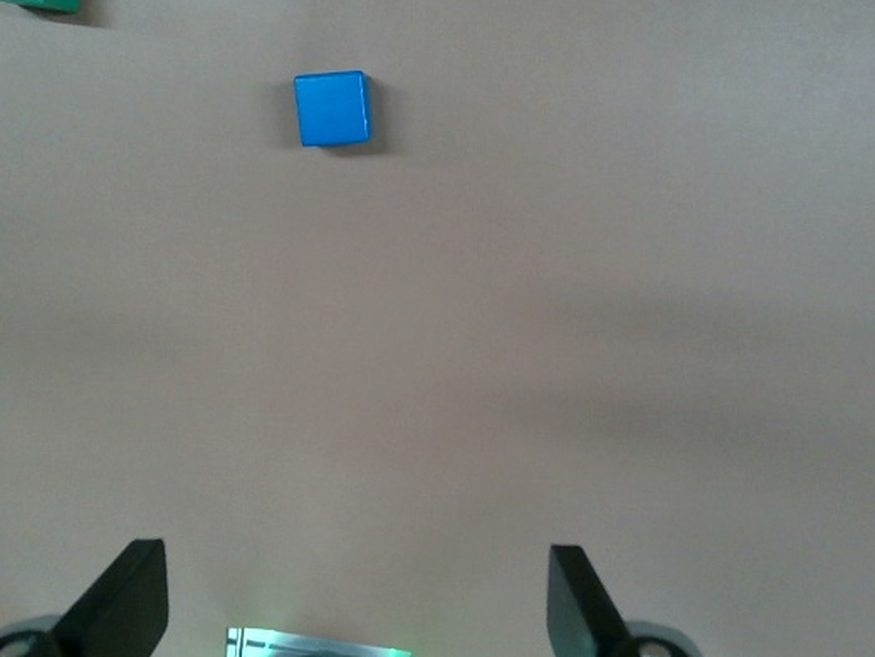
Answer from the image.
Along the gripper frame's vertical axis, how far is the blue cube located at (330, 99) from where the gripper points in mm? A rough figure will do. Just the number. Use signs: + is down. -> -183
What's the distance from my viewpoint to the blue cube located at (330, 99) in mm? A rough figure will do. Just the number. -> 468
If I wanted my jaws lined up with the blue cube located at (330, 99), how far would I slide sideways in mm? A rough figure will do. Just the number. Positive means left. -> 42
